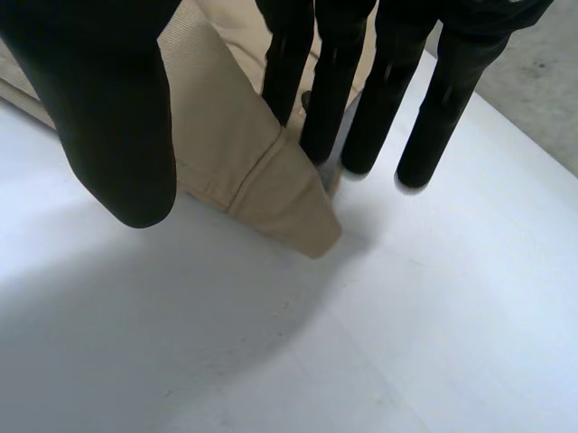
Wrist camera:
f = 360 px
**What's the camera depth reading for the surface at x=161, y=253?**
12.5 centimetres.

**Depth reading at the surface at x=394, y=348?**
14.7 centimetres, roughly.

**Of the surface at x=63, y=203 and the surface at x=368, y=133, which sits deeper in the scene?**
The surface at x=368, y=133 is deeper.

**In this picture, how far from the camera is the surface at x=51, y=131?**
13.6 centimetres.

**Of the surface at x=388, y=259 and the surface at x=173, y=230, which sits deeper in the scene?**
The surface at x=388, y=259 sits farther back.

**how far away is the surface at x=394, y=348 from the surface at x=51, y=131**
Around 16.2 centimetres, point to point.

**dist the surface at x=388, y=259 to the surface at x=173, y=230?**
Looks like 10.8 centimetres.

